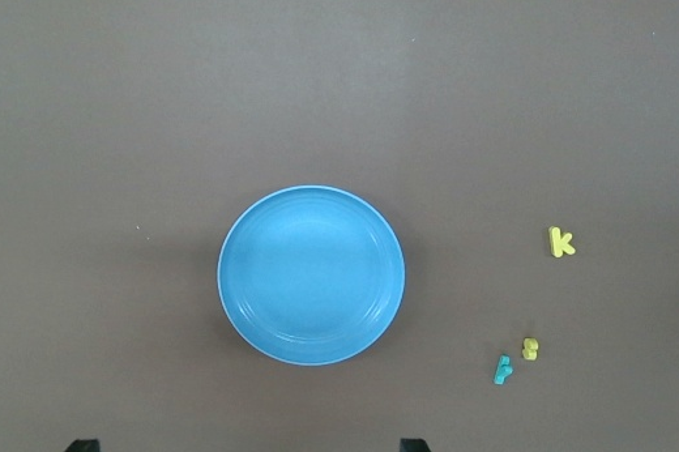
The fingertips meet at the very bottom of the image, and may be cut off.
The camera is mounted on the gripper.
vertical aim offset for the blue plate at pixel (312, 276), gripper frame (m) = 0.009 up
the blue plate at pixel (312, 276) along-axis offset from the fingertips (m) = 0.392
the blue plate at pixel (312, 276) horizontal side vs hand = right
